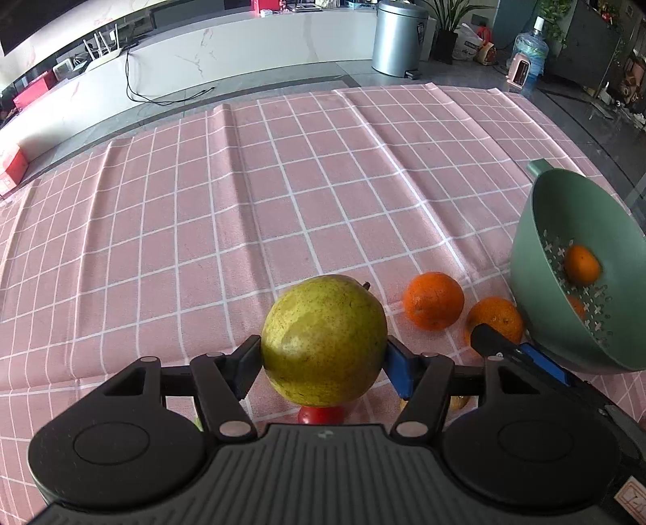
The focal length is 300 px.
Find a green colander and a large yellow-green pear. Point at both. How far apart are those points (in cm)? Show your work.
Green colander: pixel (565, 210), depth ≈ 22.9 cm
Large yellow-green pear: pixel (323, 339), depth ≈ 11.5 cm
Offset in the image plane ≈ 26.1 cm
Depth offset = 22.9 − 11.5 = 11.4 cm
Distance = √(offset in the image plane² + depth offset²) = √(26.1² + 11.4²) = 28.5 cm
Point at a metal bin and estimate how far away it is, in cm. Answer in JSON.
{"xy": [397, 38], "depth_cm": 106.3}
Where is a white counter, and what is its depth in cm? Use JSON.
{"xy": [242, 45], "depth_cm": 108.5}
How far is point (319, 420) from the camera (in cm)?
16.2
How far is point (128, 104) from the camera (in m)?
1.082
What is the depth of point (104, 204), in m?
0.268
